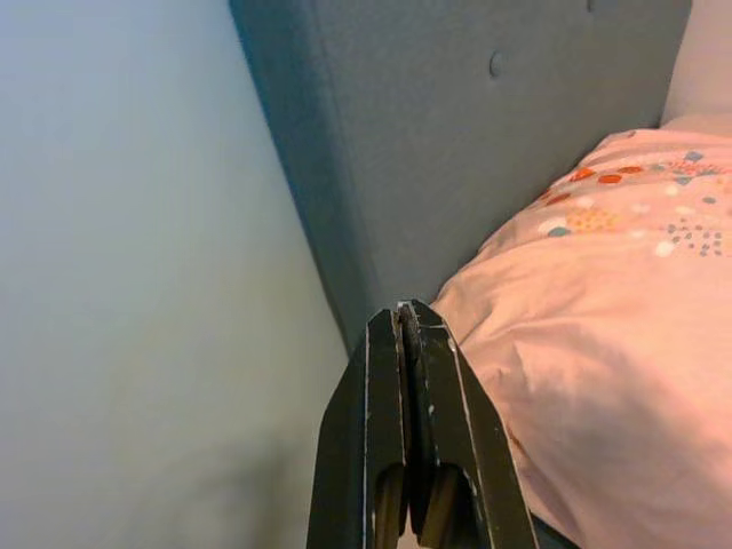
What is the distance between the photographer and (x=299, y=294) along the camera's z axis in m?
0.514

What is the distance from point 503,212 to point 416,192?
0.613 feet

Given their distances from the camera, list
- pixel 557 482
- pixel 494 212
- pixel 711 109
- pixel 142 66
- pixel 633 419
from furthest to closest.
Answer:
pixel 711 109
pixel 494 212
pixel 557 482
pixel 633 419
pixel 142 66

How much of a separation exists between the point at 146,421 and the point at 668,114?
1.093m

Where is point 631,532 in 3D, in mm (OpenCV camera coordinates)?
(211, 210, 380)

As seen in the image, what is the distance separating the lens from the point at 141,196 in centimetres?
35.4

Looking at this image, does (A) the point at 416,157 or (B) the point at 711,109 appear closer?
(A) the point at 416,157

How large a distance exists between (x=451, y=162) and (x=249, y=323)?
25.8 cm

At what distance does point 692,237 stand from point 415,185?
29.2cm

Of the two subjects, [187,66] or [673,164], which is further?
[673,164]

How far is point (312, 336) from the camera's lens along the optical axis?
560 mm

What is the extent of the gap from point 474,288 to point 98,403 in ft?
1.200

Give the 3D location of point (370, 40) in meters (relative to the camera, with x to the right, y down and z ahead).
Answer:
(-0.002, -0.167, 0.334)

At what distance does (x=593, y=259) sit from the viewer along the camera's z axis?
1.565 feet

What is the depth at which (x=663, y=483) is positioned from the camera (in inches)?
14.09

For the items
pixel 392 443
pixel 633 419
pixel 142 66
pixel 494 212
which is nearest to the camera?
pixel 392 443

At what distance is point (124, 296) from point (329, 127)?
21.2cm

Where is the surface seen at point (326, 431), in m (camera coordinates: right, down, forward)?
(-0.007, 0.026, 0.076)

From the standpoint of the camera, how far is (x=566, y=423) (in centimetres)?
41.0

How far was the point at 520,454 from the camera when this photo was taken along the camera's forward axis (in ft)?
1.519

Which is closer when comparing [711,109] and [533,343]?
[533,343]

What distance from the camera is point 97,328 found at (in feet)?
1.210

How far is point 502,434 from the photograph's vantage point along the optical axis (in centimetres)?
7.4
